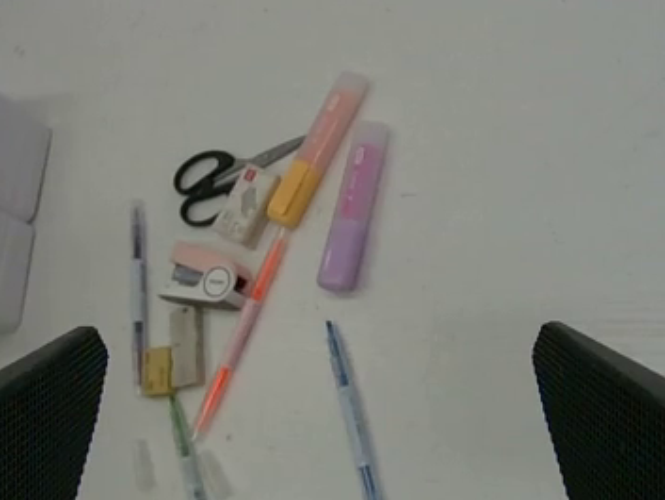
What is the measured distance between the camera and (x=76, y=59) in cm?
65.9

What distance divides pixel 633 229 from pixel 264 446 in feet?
0.842

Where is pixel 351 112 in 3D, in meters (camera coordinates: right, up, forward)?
(0.013, 0.096, 0.513)

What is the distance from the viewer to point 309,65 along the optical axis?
0.547 m

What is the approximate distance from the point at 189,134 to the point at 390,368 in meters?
0.251

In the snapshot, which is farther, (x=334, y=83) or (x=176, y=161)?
(x=176, y=161)

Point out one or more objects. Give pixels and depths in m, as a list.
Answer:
- orange marker (242, 336): 0.495 m
- pink stapler (208, 274): 0.495 m

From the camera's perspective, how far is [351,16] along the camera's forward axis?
545 mm

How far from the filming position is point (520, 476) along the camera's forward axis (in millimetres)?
402

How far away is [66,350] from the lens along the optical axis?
0.416 feet

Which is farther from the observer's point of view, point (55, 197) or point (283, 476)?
point (55, 197)

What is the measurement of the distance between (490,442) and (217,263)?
0.687 feet

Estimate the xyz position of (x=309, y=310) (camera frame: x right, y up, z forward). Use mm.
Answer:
(-15, -39, 485)

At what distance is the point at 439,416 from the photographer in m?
0.429

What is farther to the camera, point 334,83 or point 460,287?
point 334,83

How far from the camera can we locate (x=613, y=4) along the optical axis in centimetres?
46.3

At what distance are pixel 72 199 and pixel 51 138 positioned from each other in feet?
0.234

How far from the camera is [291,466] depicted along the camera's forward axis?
0.457 meters
